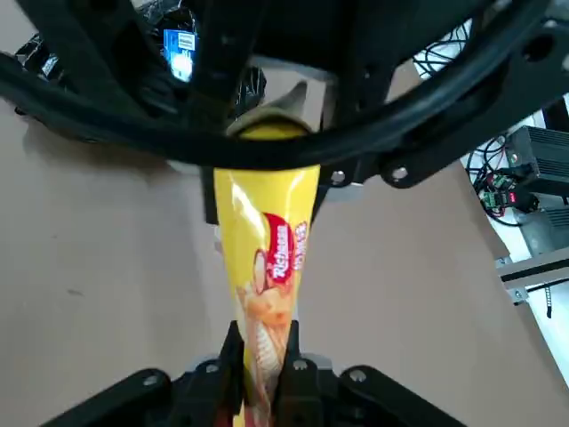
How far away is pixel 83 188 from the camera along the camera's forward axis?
0.505m

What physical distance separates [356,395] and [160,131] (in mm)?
87

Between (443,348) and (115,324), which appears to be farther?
(443,348)

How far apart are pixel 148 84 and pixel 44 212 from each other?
478 millimetres

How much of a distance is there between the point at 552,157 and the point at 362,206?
1.323ft

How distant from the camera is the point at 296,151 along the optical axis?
7.9cm

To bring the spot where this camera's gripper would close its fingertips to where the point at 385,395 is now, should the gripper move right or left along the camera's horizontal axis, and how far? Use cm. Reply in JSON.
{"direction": "right", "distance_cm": 3.6}

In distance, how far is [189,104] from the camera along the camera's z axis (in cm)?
10.7

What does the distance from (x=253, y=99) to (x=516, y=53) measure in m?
0.522

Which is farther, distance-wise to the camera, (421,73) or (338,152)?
(421,73)

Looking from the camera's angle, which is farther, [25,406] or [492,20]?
[25,406]

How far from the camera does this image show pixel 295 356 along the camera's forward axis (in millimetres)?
118

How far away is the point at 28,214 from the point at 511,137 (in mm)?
868

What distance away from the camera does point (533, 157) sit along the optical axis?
651mm

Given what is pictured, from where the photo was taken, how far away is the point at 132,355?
1.436 feet

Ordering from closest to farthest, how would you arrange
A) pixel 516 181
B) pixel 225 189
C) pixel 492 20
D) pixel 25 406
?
1. pixel 492 20
2. pixel 225 189
3. pixel 25 406
4. pixel 516 181

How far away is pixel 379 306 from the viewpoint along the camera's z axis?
52.8 centimetres

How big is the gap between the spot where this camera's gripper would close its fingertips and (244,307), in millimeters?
51

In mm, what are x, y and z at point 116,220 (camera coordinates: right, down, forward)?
(-246, 7, 497)

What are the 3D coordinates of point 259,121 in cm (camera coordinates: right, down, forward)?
(-0.9, -3.0, 11.1)

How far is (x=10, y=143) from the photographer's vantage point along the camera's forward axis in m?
0.509

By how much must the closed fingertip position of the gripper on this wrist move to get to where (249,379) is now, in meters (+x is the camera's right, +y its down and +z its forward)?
(-0.004, 0.002, -0.038)

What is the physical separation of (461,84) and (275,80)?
0.620m

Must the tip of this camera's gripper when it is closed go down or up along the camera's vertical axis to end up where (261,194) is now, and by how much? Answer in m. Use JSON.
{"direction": "up", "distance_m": 0.060}

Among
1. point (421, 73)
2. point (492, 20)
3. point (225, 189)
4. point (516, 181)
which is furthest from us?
point (421, 73)

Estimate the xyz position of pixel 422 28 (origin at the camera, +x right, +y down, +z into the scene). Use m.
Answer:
(0.039, -0.054, 0.098)

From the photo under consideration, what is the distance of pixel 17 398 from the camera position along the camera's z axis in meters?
0.398
